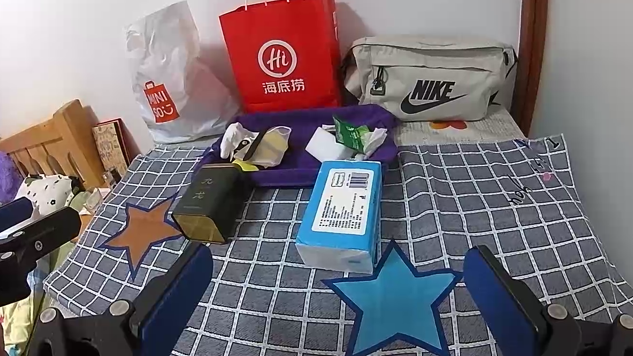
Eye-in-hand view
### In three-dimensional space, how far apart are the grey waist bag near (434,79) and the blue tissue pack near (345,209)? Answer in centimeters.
35.5 cm

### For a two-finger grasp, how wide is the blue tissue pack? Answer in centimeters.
9.5 cm

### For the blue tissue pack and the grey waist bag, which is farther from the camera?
The grey waist bag

